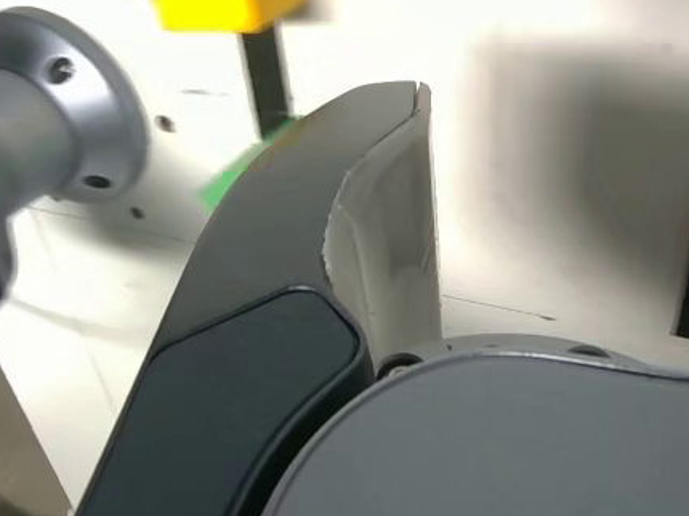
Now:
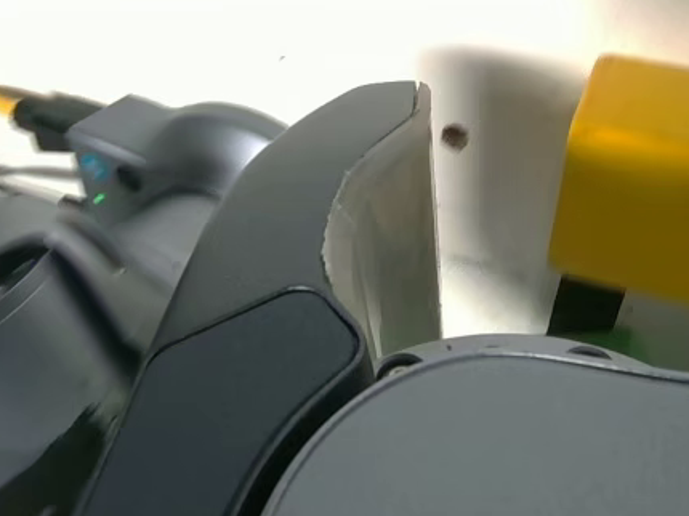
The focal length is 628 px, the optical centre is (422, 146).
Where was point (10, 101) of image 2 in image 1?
out of view
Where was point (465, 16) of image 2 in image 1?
out of view
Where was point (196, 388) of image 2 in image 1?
on the gripper
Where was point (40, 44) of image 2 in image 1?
out of view
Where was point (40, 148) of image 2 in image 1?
out of view
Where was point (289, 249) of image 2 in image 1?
on the gripper
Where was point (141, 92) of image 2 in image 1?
out of view
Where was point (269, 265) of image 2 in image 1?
on the gripper
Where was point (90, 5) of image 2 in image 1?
out of view
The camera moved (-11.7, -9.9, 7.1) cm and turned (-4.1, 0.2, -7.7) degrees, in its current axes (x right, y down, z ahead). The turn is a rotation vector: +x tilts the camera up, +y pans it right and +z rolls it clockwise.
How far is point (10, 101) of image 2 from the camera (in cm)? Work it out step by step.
In image 1: out of view, so can't triangulate
Depth by eye ~ 24.6 cm
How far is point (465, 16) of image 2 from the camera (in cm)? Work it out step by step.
In image 1: out of view, so can't triangulate
Depth by eye ~ 17.0 cm
